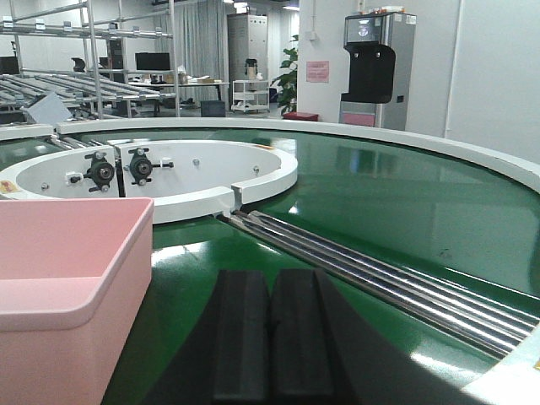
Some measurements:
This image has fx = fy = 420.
Query: Which is further off, the spot at pixel 429,196 or the spot at pixel 127,135?
Result: The spot at pixel 127,135
Query: Depth check: is the spot at pixel 492,189 in front of the spot at pixel 65,354 from the camera's point of view? (yes/no)
Result: No
Query: Depth ordering question: the spot at pixel 331,218 in front of the spot at pixel 27,333 relative to the camera? (yes/no)
Result: No
Query: So how far away from us is the spot at pixel 51,134 in this picture?
Result: 141.5 cm
